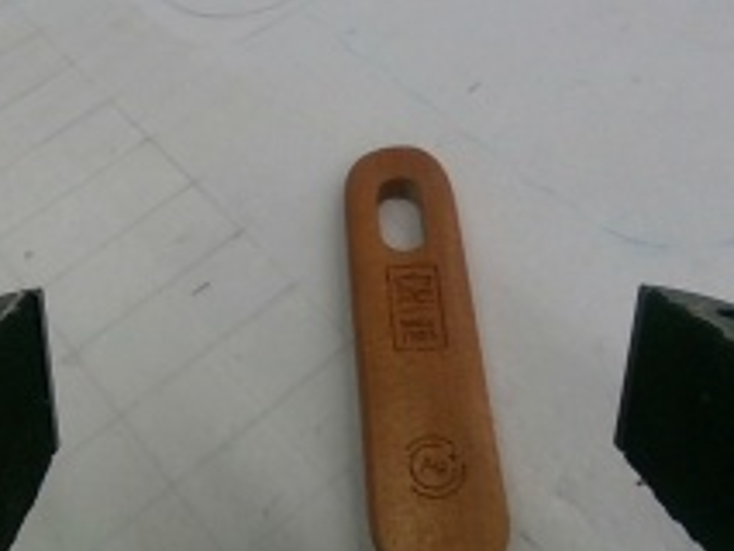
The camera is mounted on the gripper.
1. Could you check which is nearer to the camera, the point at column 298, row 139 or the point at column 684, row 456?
point at column 684, row 456
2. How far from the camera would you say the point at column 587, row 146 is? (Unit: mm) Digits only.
191
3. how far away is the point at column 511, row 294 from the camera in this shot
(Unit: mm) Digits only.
169
